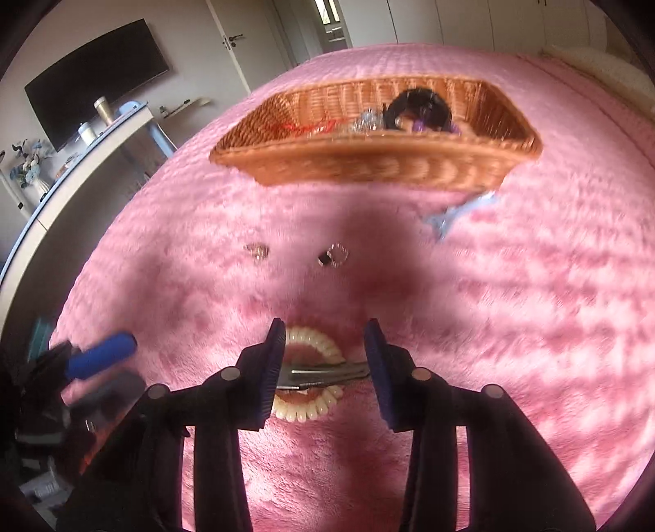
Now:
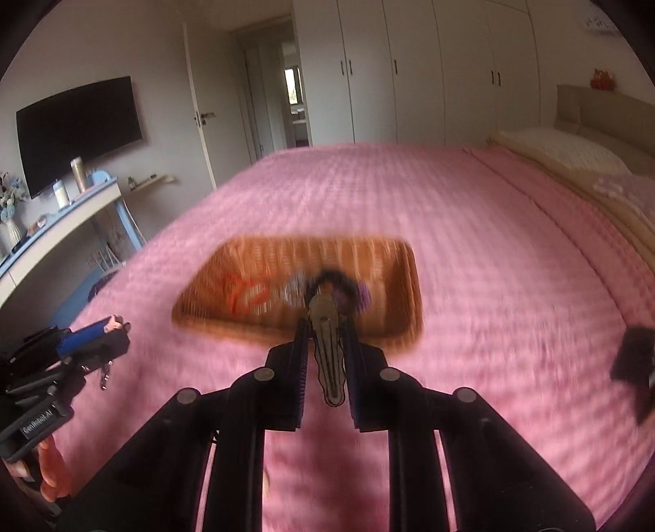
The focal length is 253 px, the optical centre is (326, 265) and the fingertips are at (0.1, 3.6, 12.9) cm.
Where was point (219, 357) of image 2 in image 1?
[271, 203]
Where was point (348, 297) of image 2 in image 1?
[431, 128]
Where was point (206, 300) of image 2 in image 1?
[254, 142]
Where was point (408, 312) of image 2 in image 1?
[515, 131]
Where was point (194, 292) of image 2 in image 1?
[239, 134]
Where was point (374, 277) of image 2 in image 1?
[456, 117]
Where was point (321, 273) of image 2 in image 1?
[400, 98]
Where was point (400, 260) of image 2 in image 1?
[486, 98]
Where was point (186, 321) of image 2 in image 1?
[227, 153]
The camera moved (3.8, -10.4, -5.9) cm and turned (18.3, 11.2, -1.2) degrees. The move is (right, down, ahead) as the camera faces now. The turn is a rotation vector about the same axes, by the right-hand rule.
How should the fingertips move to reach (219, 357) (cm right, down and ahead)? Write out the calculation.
Same point in image 1: (271, 203)
Lens distortion: too large to triangulate
Depth by eye ≈ 28.5 cm
Right of the camera ≈ -13.6 cm
Down from the camera ≈ 11.6 cm
Offset = (right, down, depth) − fingertips = (-13.6, 11.6, 28.5) − (0.1, 3.6, 12.9) = (-13.7, 8.0, 15.6) cm
Between the fingers? no
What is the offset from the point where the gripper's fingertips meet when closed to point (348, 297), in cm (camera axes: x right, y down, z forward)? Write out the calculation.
Same point in image 1: (431, 128)
Lens distortion: too large to triangulate
Depth by eye ≈ 29.9 cm
Right of the camera = (x − centre x) × depth ÷ focal length = (348 − 326) × 29.9 ÷ 253 = 2.6 cm
Down from the camera = (y − centre y) × depth ÷ focal length = (297 − 265) × 29.9 ÷ 253 = 3.8 cm
Offset = (right, down, depth) − fingertips = (2.6, 3.8, 29.9) − (0.1, 3.6, 12.9) = (2.5, 0.2, 17.0) cm
Between the fingers? no
